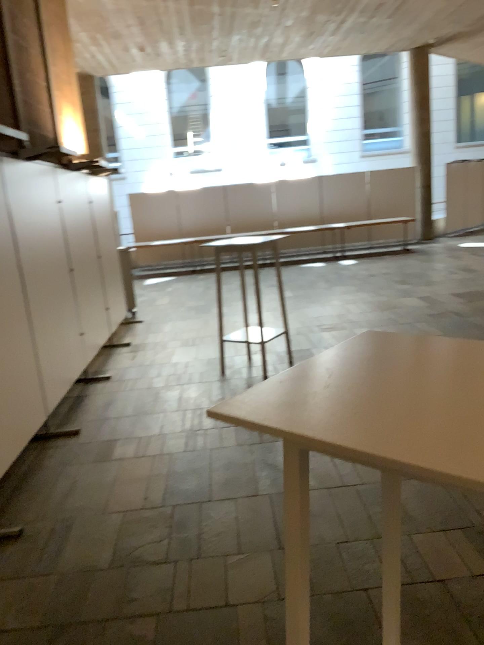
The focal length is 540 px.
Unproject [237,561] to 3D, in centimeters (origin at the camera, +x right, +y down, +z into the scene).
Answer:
(-2, 106, 232)

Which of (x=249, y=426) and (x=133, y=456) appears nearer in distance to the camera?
(x=249, y=426)

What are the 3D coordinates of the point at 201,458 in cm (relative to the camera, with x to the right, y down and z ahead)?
(-24, 87, 328)

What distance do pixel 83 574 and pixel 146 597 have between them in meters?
0.35

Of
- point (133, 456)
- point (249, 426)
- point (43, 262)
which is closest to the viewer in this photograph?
point (249, 426)

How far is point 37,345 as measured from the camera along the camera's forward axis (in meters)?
3.94

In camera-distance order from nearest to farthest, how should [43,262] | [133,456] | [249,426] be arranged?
[249,426] < [133,456] < [43,262]

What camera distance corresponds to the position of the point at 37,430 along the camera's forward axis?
3836mm

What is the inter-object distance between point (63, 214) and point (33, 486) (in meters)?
2.67

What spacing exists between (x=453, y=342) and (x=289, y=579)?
2.01ft

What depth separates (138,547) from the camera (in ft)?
8.18

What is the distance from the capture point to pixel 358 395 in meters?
0.95

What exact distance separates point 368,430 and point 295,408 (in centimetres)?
15

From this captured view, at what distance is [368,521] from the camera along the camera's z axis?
2.57 metres

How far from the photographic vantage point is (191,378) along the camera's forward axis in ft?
15.6

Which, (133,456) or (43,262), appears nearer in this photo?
(133,456)

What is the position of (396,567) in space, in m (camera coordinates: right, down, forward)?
(0.48, 0.79, 1.70)

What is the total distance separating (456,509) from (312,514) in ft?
2.21

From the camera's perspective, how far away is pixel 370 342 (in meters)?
1.26

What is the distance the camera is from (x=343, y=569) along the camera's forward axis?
2.22 metres

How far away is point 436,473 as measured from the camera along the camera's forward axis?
27.5 inches

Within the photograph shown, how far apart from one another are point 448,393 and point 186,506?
7.04ft
